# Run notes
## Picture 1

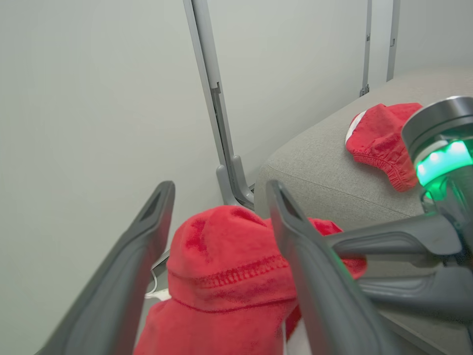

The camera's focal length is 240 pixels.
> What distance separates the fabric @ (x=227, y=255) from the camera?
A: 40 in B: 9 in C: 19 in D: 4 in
D
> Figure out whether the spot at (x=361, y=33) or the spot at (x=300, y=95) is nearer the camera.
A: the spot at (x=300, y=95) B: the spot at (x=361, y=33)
A
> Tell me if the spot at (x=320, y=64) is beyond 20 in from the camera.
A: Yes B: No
A
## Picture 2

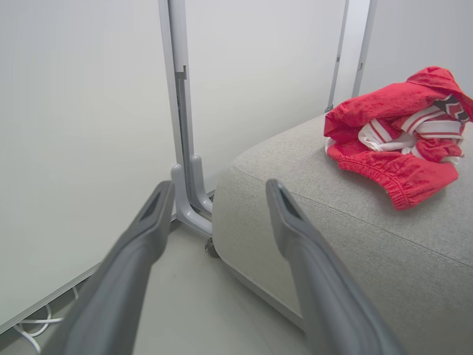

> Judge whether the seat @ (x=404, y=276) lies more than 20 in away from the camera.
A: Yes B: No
B
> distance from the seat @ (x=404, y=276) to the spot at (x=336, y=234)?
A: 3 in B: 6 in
A
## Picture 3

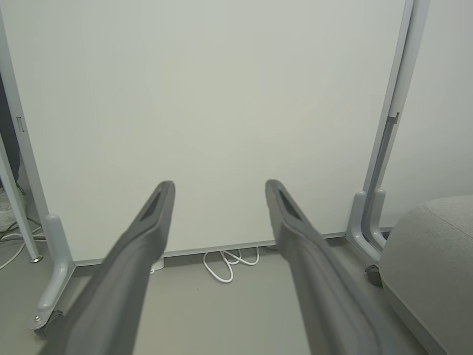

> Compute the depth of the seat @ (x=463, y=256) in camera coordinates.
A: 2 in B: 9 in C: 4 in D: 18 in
D
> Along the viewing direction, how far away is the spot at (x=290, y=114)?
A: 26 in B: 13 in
A
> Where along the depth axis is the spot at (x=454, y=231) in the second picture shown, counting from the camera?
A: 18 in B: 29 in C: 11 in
C
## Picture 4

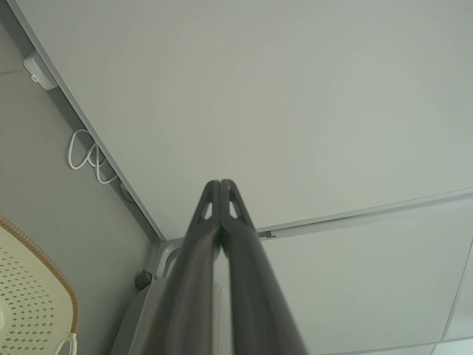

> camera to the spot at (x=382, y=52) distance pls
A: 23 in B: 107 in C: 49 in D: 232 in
A
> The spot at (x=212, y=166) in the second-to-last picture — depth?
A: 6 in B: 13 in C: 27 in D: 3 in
C
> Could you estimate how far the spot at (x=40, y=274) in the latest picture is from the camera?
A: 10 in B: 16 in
B
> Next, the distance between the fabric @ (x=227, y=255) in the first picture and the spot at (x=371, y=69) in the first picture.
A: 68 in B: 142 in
A
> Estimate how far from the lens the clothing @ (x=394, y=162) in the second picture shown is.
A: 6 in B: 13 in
B
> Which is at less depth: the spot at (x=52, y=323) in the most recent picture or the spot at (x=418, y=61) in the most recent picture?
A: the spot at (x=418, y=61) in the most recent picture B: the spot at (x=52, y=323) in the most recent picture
B
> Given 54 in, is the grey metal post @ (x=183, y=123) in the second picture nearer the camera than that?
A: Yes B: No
A
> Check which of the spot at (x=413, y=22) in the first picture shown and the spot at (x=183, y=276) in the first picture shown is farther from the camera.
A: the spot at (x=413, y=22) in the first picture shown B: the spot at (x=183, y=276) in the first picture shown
A
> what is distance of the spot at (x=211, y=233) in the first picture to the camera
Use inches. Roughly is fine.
4 in.
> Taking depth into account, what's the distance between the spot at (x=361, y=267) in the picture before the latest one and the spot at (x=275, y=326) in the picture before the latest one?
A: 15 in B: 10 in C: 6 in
A
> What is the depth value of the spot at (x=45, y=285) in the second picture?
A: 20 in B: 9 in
A
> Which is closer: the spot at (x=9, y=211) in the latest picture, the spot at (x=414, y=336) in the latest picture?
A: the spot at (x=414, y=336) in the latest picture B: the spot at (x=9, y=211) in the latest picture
B
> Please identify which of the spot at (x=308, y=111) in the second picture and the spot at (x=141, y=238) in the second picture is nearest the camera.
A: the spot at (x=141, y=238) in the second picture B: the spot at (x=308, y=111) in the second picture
A
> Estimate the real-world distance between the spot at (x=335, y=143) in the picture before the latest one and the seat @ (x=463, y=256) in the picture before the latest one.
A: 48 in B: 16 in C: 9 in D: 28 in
B
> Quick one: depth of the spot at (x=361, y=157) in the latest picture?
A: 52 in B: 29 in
B
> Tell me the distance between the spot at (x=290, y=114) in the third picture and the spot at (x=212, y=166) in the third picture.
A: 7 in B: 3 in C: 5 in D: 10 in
D
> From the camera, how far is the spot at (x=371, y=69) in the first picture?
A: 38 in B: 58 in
B
